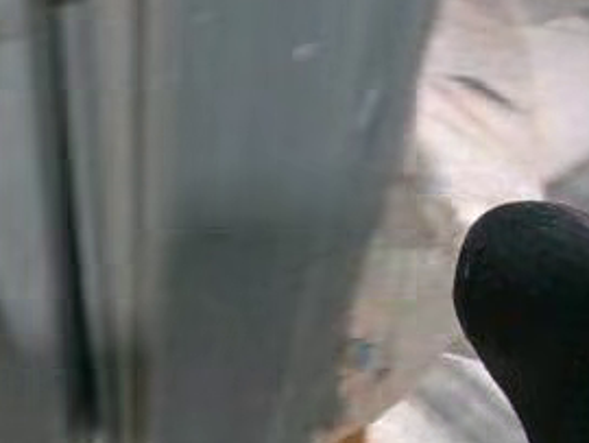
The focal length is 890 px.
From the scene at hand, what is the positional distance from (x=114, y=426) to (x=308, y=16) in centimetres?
7.7

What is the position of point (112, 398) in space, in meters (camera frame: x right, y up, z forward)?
(-0.029, -0.028, 0.138)

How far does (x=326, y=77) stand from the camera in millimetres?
102

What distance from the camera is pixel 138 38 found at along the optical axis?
0.311ft

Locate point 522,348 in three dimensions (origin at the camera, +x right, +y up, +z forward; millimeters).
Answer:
(23, -13, 97)

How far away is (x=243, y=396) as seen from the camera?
0.142 meters

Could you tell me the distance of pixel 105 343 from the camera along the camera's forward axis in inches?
5.19

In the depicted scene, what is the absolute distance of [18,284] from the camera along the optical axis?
0.418 feet

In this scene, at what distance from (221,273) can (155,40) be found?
0.038 m

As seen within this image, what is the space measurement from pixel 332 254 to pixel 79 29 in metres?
0.046

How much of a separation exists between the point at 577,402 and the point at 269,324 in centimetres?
5.3

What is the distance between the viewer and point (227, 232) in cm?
11.5

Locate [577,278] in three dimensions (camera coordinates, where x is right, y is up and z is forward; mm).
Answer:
(26, -5, 89)

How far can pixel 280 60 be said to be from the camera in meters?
0.098

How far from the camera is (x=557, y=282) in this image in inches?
3.62

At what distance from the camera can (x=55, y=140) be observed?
0.382 ft
